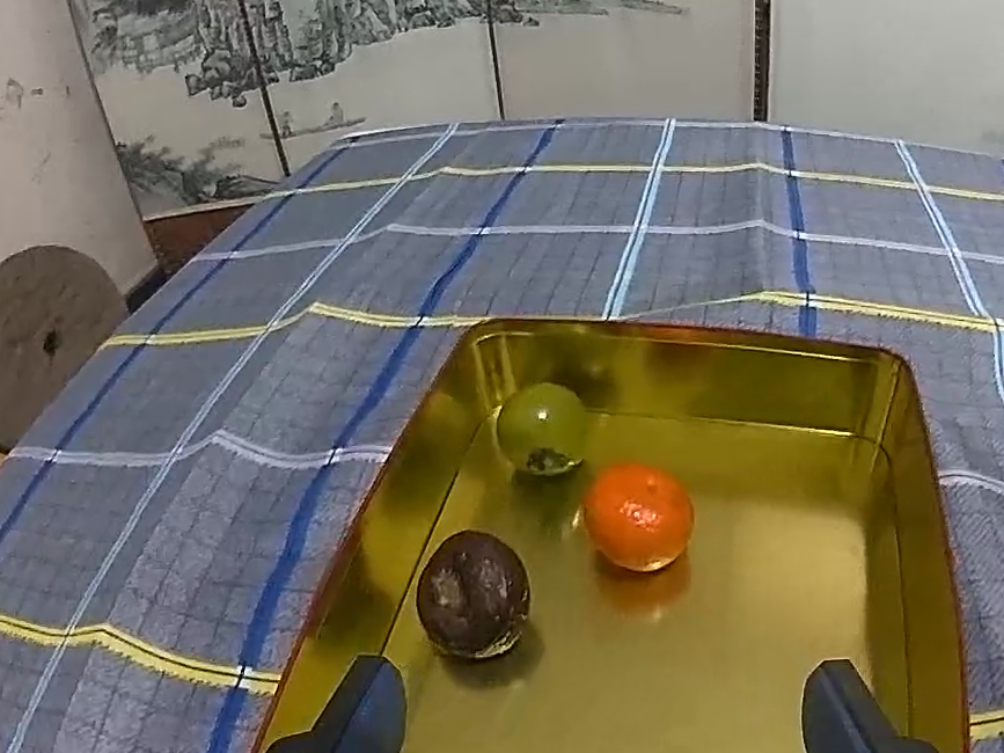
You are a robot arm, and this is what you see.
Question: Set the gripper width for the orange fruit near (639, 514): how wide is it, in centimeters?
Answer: 3.8 cm

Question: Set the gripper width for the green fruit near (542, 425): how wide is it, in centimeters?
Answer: 3.5 cm

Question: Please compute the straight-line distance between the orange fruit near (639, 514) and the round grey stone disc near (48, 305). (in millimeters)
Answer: 1580 mm

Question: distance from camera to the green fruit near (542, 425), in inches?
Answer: 10.4 in

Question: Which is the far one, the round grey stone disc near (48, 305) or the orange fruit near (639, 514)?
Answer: the round grey stone disc

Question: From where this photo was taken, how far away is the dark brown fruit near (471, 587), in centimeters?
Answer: 21.8 cm

